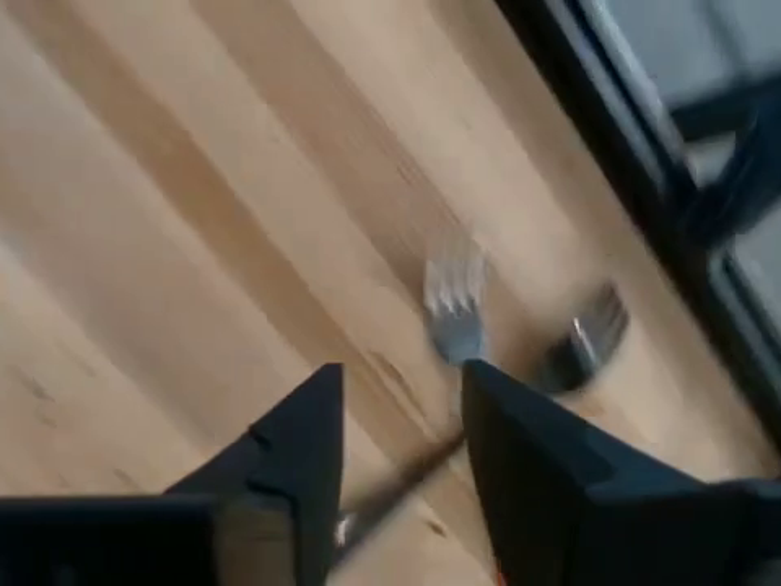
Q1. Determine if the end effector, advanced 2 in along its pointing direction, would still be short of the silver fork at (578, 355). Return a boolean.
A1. True

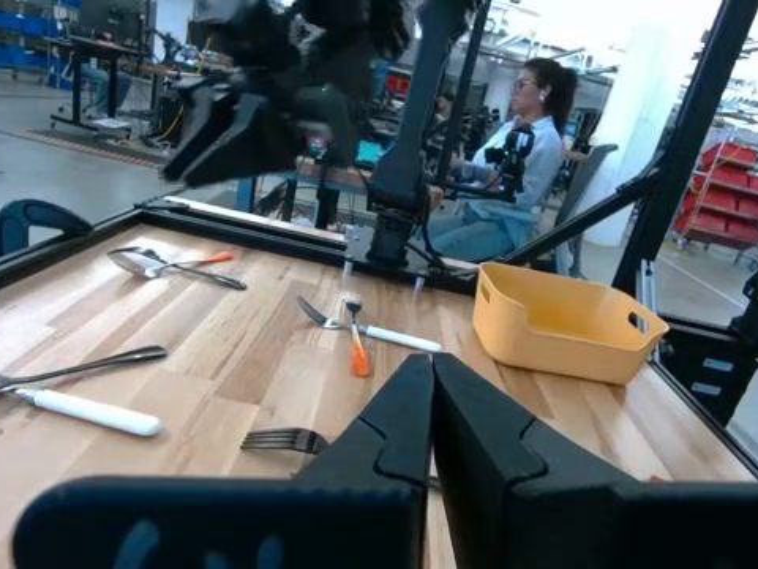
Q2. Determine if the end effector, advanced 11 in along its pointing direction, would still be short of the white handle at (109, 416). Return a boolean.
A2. False

